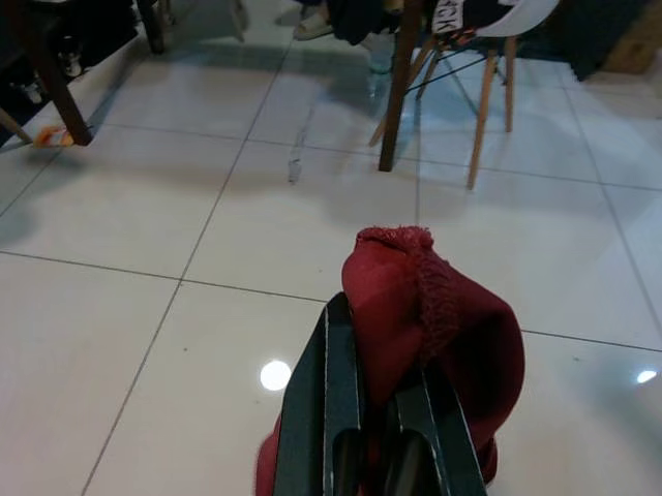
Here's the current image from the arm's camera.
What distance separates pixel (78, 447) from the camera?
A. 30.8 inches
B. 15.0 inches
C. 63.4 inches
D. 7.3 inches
A.
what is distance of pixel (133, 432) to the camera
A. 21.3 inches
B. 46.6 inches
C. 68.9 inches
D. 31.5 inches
D.
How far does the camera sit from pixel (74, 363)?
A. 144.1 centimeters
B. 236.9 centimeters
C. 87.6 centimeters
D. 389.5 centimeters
C.
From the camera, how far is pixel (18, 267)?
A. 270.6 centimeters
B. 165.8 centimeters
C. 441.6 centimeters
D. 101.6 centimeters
D.
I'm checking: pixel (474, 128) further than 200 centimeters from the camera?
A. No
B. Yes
A.
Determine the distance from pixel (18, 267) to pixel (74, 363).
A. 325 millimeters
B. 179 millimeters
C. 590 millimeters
A.
